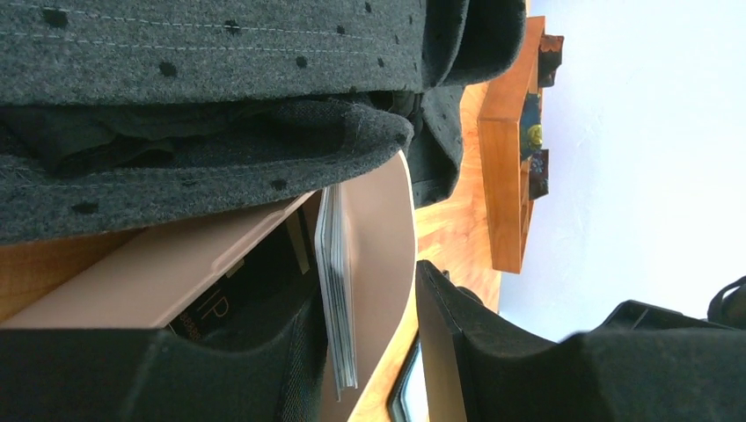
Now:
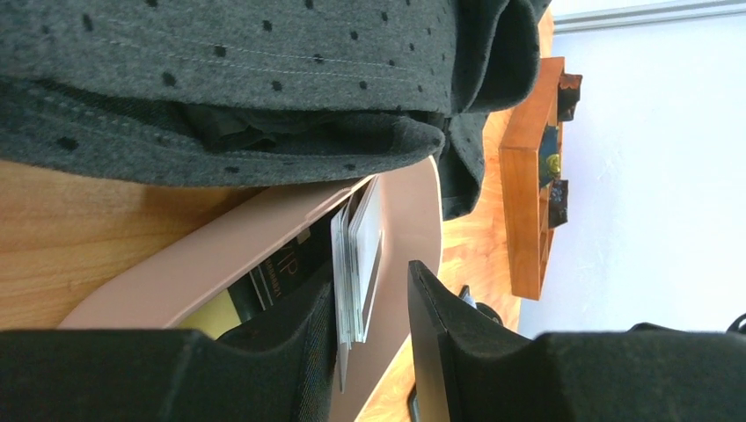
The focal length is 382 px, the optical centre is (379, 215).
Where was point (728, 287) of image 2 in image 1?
[703, 250]
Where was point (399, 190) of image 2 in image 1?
[363, 192]
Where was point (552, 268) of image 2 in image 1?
[531, 238]
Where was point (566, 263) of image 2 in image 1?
[545, 232]
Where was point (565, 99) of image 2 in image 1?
[546, 63]
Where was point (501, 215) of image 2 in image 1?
[481, 191]
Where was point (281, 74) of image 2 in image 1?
[174, 51]
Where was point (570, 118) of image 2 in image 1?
[551, 83]
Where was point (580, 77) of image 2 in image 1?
[561, 39]
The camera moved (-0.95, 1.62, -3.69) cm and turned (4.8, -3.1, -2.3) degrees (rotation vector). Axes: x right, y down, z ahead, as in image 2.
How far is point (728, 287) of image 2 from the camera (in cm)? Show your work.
Match in image 1: (703, 250)
Lens distortion: small
Without the rotation = (703, 250) rotated by (-4.8, 3.1, 2.3) degrees = (742, 300)
Parallax in x = 742 - 728 = 14 px
Pixels from centre = 742 - 379 = 363 px
Depth = (focal length · move right - pixels from centre · move ahead) / parallax = (382 · (-0.95) - 363 · (-3.69)) / 14 = (-362.9 - (-1339.47)) / 14 = 976.57 / 14 = 69.8 cm
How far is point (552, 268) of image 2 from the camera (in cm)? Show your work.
Match in image 1: (531, 238)
Lens distortion: small
Without the rotation = (531, 238) rotated by (-4.8, 3.1, 2.3) degrees = (555, 278)
Parallax in y = 278 - 268 = 10 px
Pixels from centre = 278 - 215 = 63 px
Depth = (focal length · move down - pixels from centre · move ahead) / parallax = (382 · 1.62 - 63 · (-3.69)) / 10 = (618.84 - (-232.47)) / 10 = 851.31 / 10 = 85.1 cm
